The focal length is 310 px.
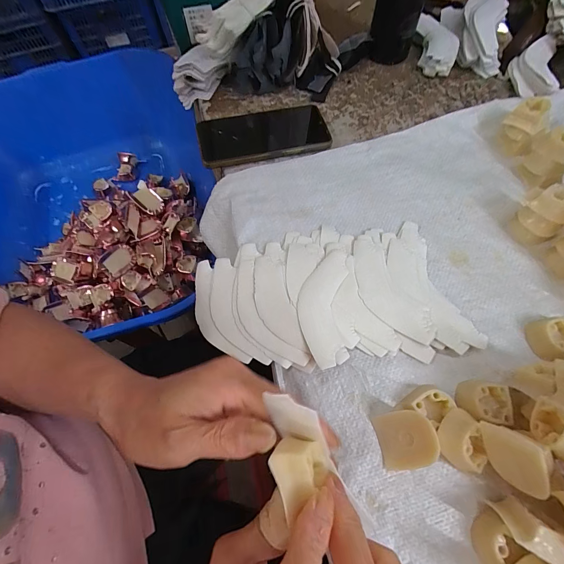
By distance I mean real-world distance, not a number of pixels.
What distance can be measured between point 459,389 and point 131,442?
256 mm

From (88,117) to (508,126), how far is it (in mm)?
805

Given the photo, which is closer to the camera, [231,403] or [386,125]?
[231,403]

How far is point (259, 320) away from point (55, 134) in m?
0.738

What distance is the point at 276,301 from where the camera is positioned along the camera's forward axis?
0.971ft

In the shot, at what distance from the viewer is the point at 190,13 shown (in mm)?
446

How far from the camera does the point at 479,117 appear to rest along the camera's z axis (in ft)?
1.321

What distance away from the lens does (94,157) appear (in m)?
0.726

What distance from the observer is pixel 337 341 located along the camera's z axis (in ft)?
0.904

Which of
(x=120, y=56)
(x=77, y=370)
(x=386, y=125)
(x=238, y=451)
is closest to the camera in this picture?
(x=238, y=451)

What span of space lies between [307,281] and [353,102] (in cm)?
30.0

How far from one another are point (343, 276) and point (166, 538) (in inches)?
11.58

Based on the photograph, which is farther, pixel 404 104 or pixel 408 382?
pixel 404 104

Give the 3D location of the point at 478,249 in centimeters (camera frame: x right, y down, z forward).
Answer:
(20.7, -3.5, 32.9)

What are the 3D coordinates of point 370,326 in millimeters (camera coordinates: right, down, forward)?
(80, 41, 286)

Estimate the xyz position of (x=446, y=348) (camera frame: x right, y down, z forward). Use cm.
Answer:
(14.7, 5.9, 27.9)

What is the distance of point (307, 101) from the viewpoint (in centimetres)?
44.4

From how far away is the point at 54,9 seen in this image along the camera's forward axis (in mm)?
1242

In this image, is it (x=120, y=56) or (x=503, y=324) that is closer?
(x=503, y=324)

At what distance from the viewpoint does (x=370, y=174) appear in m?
0.376

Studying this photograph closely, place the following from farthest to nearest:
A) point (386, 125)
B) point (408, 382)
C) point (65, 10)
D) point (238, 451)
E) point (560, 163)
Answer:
point (65, 10), point (386, 125), point (560, 163), point (408, 382), point (238, 451)

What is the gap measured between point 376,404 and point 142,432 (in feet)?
0.601

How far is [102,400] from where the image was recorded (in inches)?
7.76
